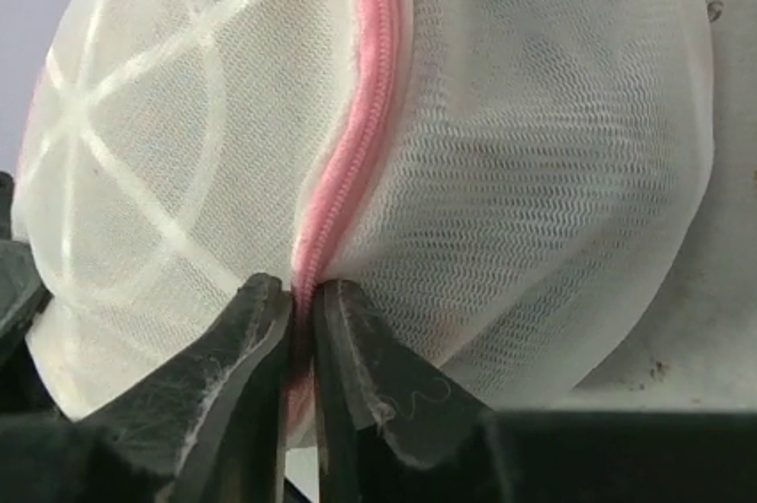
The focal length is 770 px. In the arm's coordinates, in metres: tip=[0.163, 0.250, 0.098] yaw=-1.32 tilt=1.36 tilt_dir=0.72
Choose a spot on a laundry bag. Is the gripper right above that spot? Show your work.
Laundry bag: at (376, 87)
Going straight down, the gripper lands at: (652, 301)
Offset right in the picture ≈ 0.026 m (measured in the arm's xy plane; from this camera angle, the point appears left of the landing spot)
Offset up in the picture ≈ 0.034 m
Picture right, in the arm's axes = (cos(yaw), sin(yaw)) = (cos(-1.32), sin(-1.32)) = (0.248, -0.969)
Picture up, in the arm's axes = (-sin(yaw), cos(yaw)) = (0.969, 0.248)
Move = offset right × picture right + offset up × picture up = 0.026 × (0.248, -0.969) + 0.034 × (0.969, 0.248) = (0.039, -0.017) m
Goal = tip + move = (0.163, 0.250) + (0.039, -0.017) = (0.202, 0.233) m
Length of the move = √(0.039² + (-0.017)²) = 0.043 m
Lined up (within 0.02 m)? 0.043 ≥ 0.02, so no
